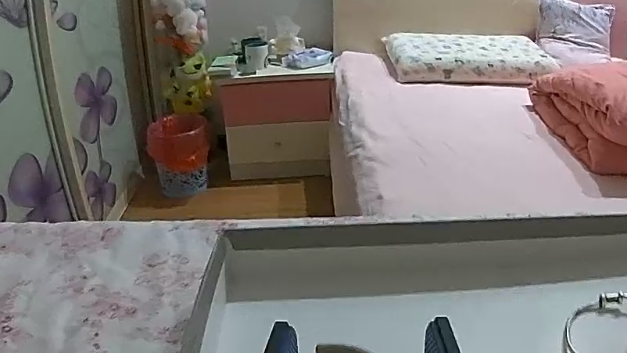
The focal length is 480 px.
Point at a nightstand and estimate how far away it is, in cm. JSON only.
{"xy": [277, 112], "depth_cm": 187.8}
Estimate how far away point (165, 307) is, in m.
0.26
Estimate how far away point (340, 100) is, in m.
1.66
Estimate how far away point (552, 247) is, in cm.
29.2
